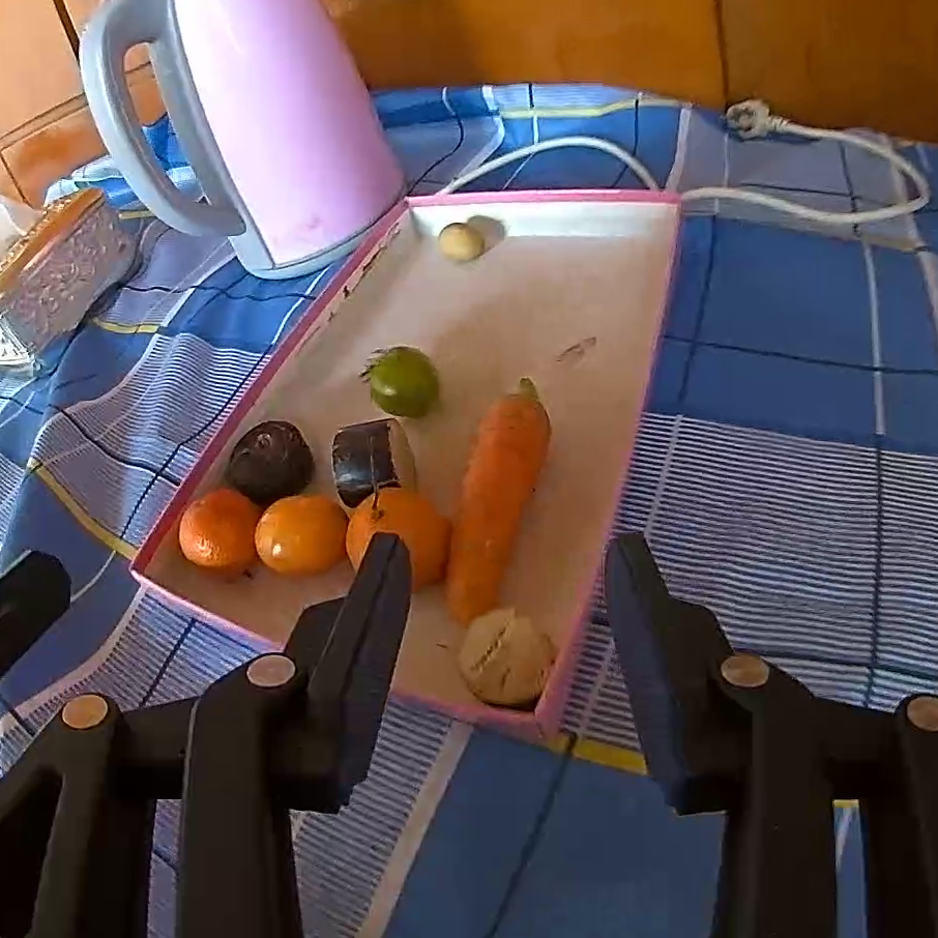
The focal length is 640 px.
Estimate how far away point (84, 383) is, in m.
0.402
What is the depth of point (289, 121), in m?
0.368
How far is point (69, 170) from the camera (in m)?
0.777
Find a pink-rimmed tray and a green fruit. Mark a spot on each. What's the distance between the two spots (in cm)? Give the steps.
Pink-rimmed tray: pixel (607, 355), depth ≈ 30.8 cm
Green fruit: pixel (403, 381), depth ≈ 29.3 cm
Difference in the image plane ≈ 9.7 cm
Depth difference = 30.8 - 29.3 = 1.5 cm
Total distance = √(difference in the image plane² + depth difference²) = √(9.7² + 1.5²) = 9.8 cm
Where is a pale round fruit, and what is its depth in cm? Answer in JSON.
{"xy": [508, 655], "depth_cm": 18.3}
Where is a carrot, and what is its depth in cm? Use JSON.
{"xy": [498, 487], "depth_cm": 23.4}
